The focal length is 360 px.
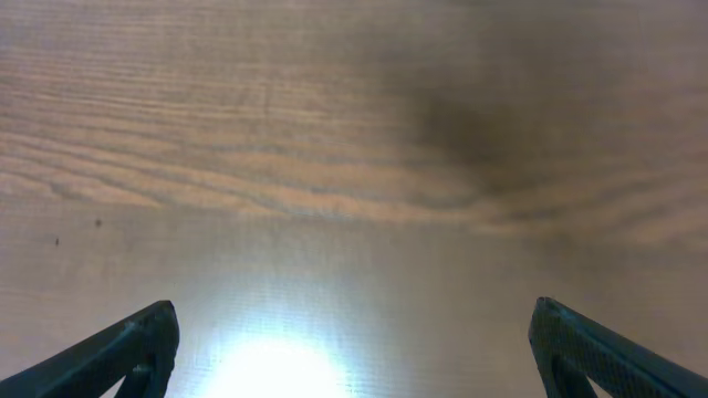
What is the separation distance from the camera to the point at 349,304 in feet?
0.901

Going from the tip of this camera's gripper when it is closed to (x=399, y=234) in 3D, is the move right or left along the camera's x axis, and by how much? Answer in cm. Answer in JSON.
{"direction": "right", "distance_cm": 3.8}

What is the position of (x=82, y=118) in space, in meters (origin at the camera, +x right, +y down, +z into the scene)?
(-0.236, -0.069, 0.312)

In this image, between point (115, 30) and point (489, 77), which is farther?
point (115, 30)

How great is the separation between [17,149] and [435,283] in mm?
376

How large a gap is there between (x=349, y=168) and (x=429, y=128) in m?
0.072

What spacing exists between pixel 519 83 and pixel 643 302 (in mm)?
188

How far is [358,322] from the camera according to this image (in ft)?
0.893

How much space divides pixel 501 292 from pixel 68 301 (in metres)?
0.346

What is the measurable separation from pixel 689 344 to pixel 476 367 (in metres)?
0.150

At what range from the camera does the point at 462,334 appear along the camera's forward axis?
0.265m

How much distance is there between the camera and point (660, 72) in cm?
28.1

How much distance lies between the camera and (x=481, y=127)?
0.285m

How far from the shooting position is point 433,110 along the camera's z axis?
0.290 m

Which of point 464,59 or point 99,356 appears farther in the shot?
point 464,59

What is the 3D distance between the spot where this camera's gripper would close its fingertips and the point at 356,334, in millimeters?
189

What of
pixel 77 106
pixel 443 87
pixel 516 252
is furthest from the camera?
pixel 77 106

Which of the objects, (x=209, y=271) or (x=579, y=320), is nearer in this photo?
(x=579, y=320)

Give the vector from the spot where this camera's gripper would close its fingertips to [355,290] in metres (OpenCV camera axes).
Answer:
(0.004, 0.036, 0.181)

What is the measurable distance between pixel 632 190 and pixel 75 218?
1.471ft

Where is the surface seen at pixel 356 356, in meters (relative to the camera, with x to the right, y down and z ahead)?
(0.005, 0.120, 0.269)

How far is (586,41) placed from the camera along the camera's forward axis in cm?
28.8

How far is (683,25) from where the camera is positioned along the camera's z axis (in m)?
0.284

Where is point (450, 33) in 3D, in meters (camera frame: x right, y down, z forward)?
(0.083, -0.137, 0.298)

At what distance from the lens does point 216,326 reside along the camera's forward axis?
28.0cm

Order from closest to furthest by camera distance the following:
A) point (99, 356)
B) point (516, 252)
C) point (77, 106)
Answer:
point (99, 356)
point (516, 252)
point (77, 106)

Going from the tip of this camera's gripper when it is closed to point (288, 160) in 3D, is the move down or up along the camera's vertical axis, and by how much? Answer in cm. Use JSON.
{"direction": "up", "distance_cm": 6.5}
